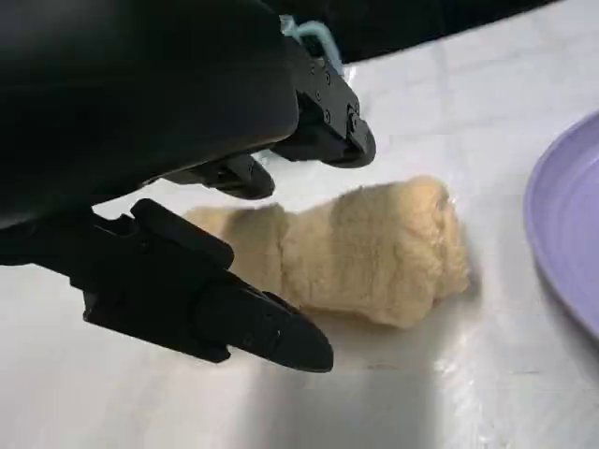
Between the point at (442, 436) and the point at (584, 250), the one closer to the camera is the point at (442, 436).
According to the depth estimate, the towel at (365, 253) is sixteen centimetres from the camera.
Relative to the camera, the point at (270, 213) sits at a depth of eighteen centimetres.
